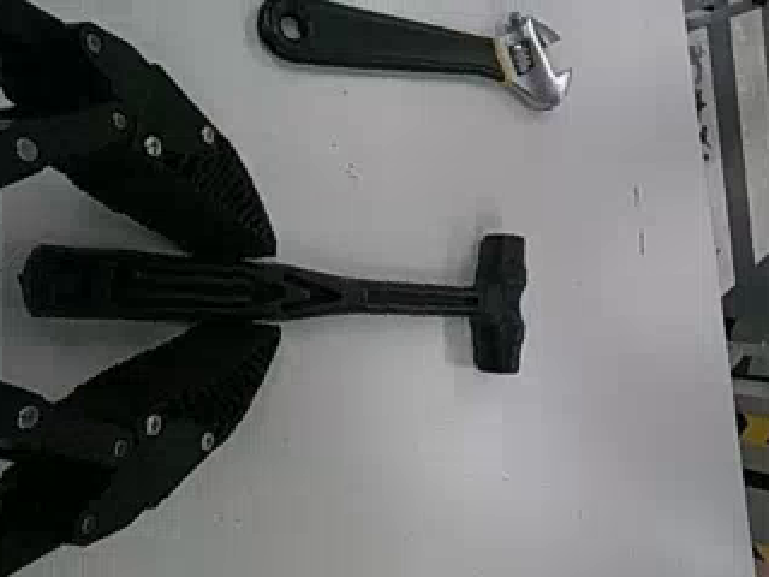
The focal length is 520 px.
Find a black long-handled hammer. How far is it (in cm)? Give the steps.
Pixel: (392, 296)
Edges: (27, 304), (520, 304)
Span in pixels = 520 − 27 = 493 px
Physical span ≈ 18.3 cm
Depth = focal length × physical span ÷ span in pixels = 520 × 18.3 ÷ 493 = 19.3 cm
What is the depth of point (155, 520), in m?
0.161
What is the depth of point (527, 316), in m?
0.278
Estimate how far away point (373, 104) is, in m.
0.215
